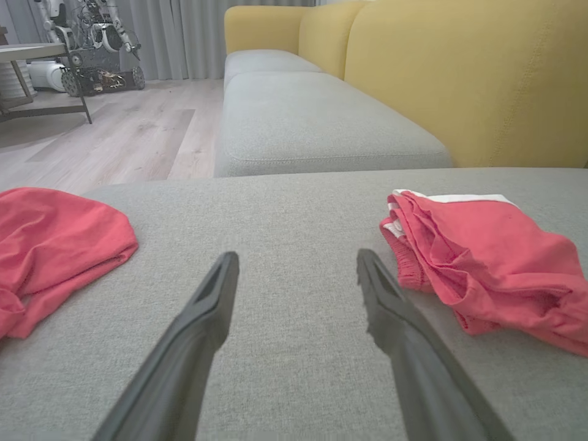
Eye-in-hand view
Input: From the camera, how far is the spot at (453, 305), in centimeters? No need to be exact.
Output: The spot at (453, 305) sits about 19 centimeters away.
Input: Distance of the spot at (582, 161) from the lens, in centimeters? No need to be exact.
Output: It's roughly 70 centimeters from the lens.
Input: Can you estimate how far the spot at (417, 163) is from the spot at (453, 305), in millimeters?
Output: Somewhere around 563 millimeters.
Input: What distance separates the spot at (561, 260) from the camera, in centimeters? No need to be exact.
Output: Close to 23 centimeters.
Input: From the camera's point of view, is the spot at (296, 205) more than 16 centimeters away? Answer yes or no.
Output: yes
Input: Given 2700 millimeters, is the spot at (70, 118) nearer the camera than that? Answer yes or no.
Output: yes
